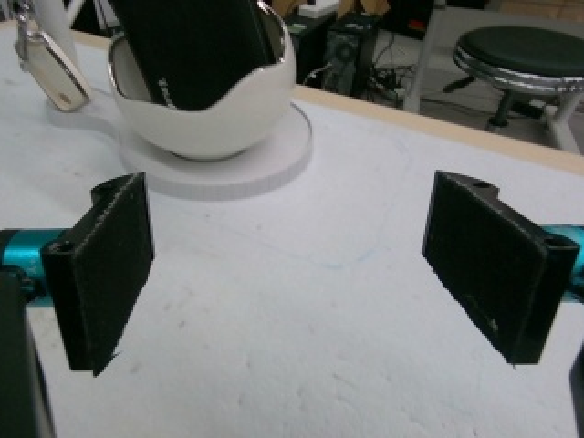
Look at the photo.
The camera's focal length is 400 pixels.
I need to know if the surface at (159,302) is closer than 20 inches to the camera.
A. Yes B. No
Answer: A
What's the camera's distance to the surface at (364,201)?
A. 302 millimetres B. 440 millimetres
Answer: A
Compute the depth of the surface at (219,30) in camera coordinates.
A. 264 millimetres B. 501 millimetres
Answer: A
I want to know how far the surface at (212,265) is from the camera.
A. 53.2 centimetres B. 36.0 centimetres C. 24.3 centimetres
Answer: C
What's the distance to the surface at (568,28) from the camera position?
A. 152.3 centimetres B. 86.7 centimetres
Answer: A
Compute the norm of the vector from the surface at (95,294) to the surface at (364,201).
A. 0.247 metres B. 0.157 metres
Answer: A
